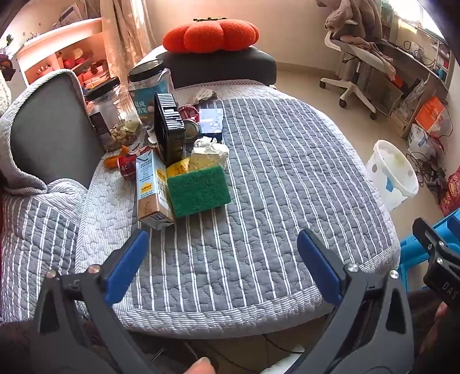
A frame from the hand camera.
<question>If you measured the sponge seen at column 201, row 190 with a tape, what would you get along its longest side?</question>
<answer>I'd put the sponge seen at column 201, row 190 at 85 millimetres.</answer>
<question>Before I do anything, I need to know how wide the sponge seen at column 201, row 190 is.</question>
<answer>Somewhere near 58 millimetres.</answer>
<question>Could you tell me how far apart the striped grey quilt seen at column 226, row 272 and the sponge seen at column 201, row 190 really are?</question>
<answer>It's about 122 millimetres.</answer>
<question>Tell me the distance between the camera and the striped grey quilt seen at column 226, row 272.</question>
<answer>Approximately 225 millimetres.</answer>
